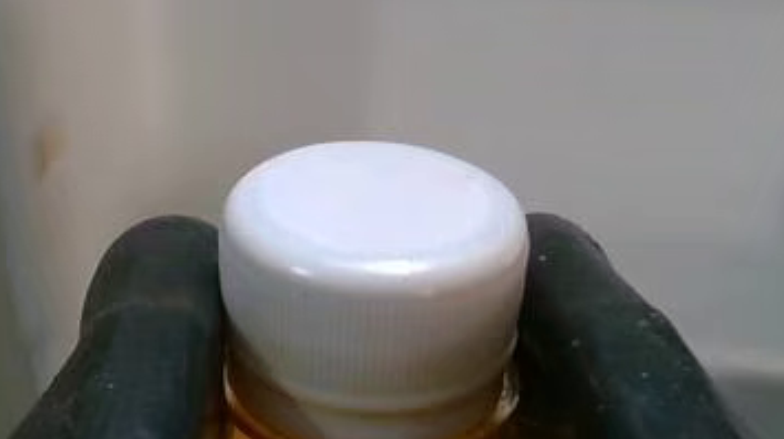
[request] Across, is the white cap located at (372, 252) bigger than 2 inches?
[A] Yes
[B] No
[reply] B
